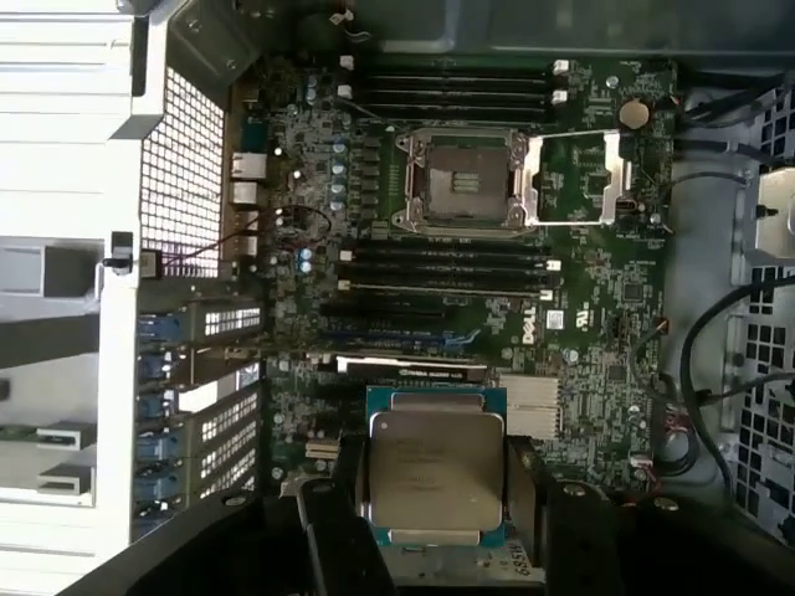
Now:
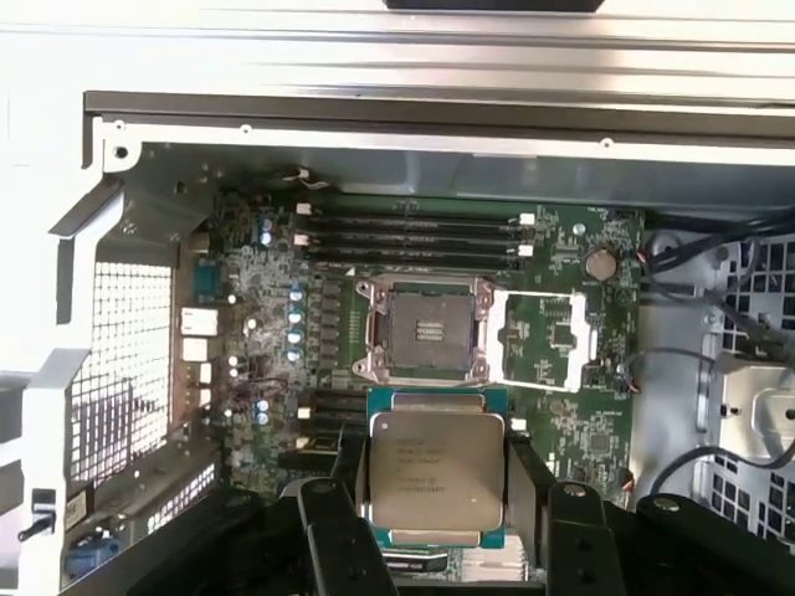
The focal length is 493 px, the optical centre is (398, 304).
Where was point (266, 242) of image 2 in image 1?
[310, 99]
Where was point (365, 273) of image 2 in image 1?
[404, 128]
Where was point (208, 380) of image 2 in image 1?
[254, 228]
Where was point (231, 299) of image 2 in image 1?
[278, 152]
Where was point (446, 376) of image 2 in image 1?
[482, 226]
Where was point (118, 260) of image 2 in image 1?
[181, 72]
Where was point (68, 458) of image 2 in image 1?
[142, 214]
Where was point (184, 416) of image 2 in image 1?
[233, 258]
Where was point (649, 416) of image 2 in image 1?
[682, 274]
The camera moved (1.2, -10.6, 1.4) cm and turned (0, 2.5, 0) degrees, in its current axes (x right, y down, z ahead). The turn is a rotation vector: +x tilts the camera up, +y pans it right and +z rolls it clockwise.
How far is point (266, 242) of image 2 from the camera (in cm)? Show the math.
In image 1: (310, 99)
Lens distortion: small
Without the rotation = (310, 99) rotated by (0, -2.5, 0) degrees = (288, 97)
Disparity in y = 97 - 242 = -145 px
Pixels from centre = 97 - 304 = -207 px
Depth = (focal length · move down - pixels from centre · move ahead) / disparity = (493 · (-10.6) - (-207) · 1.4) / (-145) = (-5225.8 - (-289.8)) / (-145) = -4936 / (-145) = 34.0 cm
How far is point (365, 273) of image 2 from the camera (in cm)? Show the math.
In image 1: (404, 128)
Lens distortion: small
Without the rotation = (404, 128) rotated by (0, -2.5, 0) degrees = (382, 128)
Disparity in y = 128 - 273 = -145 px
Pixels from centre = 128 - 304 = -176 px
Depth = (focal length · move down - pixels from centre · move ahead) / disparity = (493 · (-10.6) - (-176) · 1.4) / (-145) = (-5225.8 - (-246.4)) / (-145) = -4979.4 / (-145) = 34.3 cm
